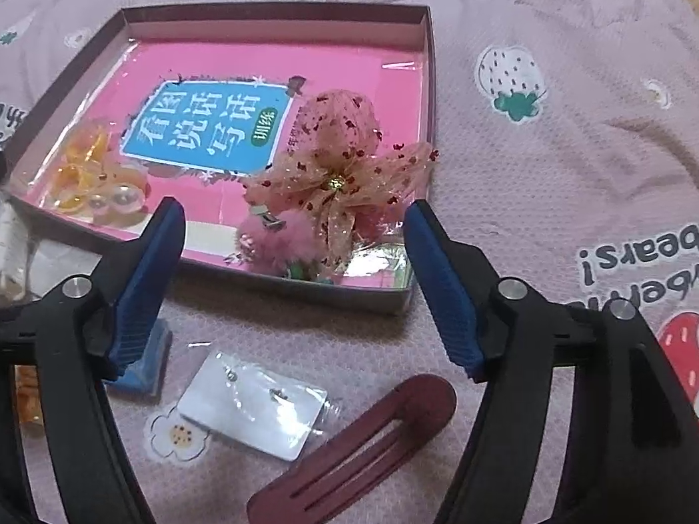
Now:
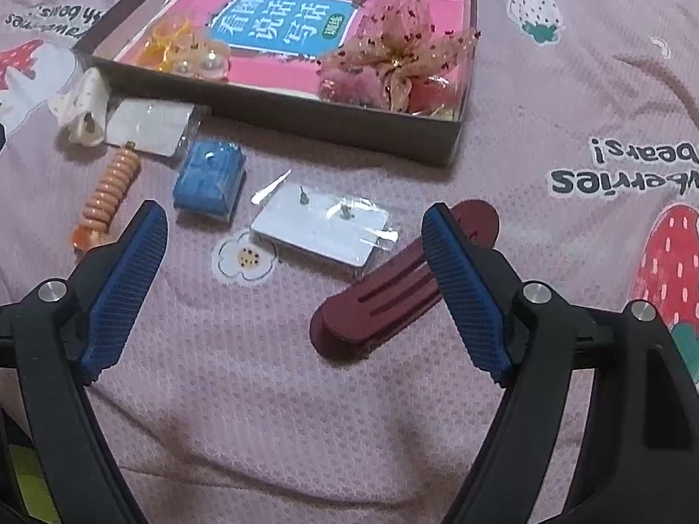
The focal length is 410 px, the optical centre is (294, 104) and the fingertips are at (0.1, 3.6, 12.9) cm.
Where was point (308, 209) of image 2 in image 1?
[236, 390]
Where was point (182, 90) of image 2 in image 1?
[92, 240]
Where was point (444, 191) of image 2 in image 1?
[395, 353]
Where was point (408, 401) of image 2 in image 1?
out of view
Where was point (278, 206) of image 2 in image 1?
[205, 383]
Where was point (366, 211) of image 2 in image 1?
[300, 393]
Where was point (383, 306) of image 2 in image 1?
[320, 497]
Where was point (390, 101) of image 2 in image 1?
[327, 243]
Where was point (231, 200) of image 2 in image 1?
[153, 378]
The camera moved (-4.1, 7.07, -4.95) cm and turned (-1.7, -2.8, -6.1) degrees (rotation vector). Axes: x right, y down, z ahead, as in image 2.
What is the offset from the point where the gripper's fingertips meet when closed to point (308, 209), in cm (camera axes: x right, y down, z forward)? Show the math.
Same point in image 1: (236, 390)
Lens distortion: too large to triangulate
Estimated depth ≈ 21.2 cm
Right of the camera ≈ 0.8 cm
Down from the camera ≈ 5.6 cm
From the fingertips = (right, down, depth) - fingertips = (0.8, 5.6, 21.2) - (0.1, 3.6, 12.9) = (0.7, 2.0, 8.3) cm
If I closed now, would that point be between the fingertips? no
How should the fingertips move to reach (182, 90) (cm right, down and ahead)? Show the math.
Same point in image 1: (92, 240)
Lens distortion: too large to triangulate
Estimated depth ≈ 26.9 cm
Right of the camera ≈ -7.6 cm
Down from the camera ≈ -0.9 cm
From the fingertips = (right, down, depth) - fingertips = (-7.6, -0.9, 26.9) - (0.1, 3.6, 12.9) = (-7.7, -4.5, 14.0) cm
If I closed now, would that point be between the fingertips? no
